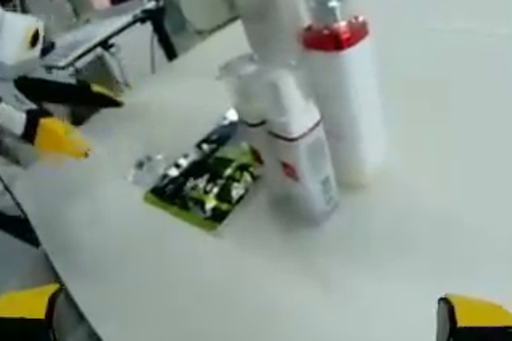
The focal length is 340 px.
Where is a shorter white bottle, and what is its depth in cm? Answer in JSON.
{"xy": [303, 180], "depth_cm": 22.0}
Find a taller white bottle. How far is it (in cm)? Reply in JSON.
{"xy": [338, 60], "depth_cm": 19.9}
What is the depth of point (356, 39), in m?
0.196
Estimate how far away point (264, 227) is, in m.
0.259
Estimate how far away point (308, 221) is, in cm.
24.9
